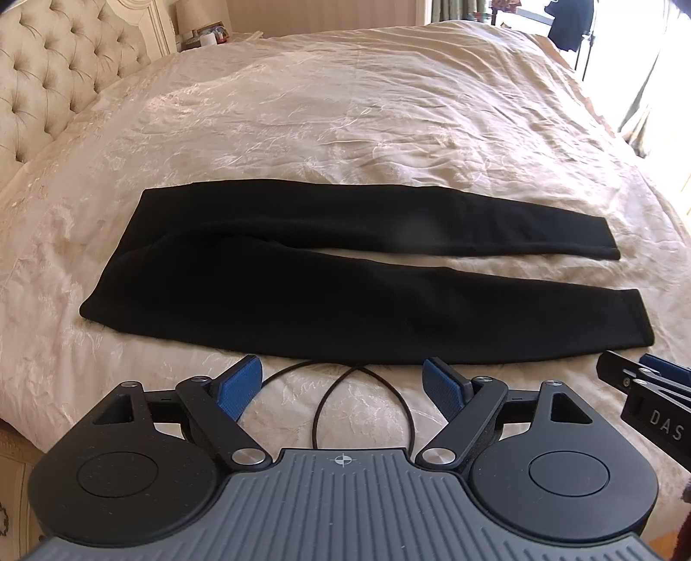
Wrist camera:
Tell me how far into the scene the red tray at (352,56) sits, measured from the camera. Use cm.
Not in the image
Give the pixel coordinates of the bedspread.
(346,108)
